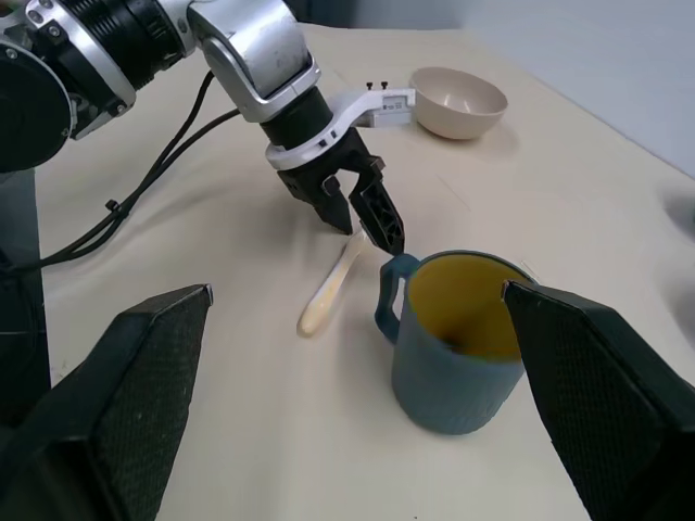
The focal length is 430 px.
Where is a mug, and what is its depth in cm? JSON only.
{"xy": [457, 368], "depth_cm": 20.9}
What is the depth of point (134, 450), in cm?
6.3
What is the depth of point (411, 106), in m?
0.299
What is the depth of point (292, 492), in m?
0.231
